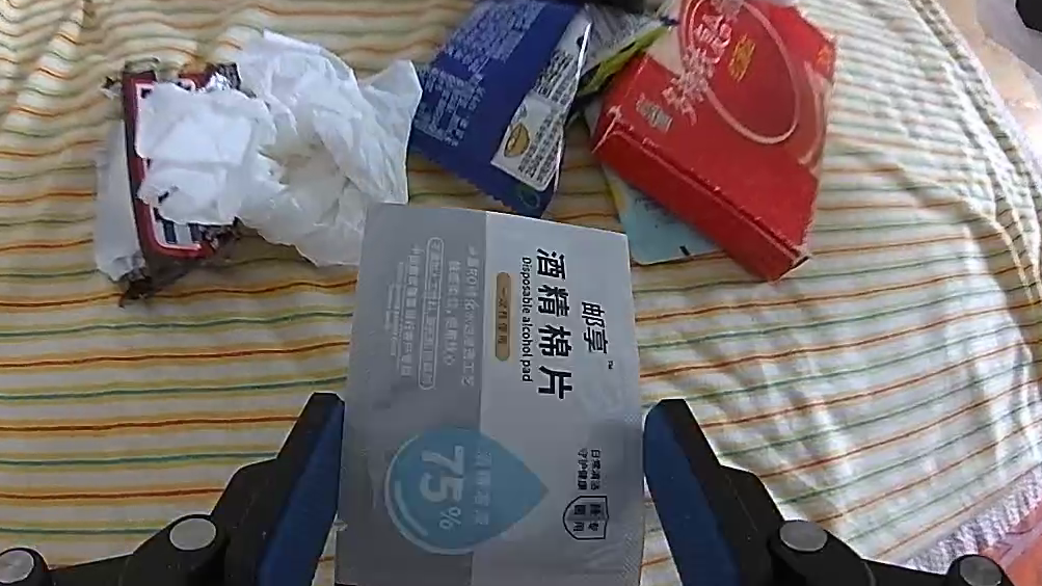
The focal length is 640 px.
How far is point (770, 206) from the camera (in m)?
0.187
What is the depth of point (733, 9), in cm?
22.7
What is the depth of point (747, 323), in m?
0.189
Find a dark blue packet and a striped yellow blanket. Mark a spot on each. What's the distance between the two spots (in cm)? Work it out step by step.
Dark blue packet: at (499, 86), depth ≈ 18.5 cm
Striped yellow blanket: at (908, 391), depth ≈ 19.1 cm
Gap across the image ≈ 17.7 cm
Depth gap = 19.1 − 18.5 = 0.6 cm
Distance = √(gap across the image² + depth gap²) = √(17.7² + 0.6²) = 17.7 cm
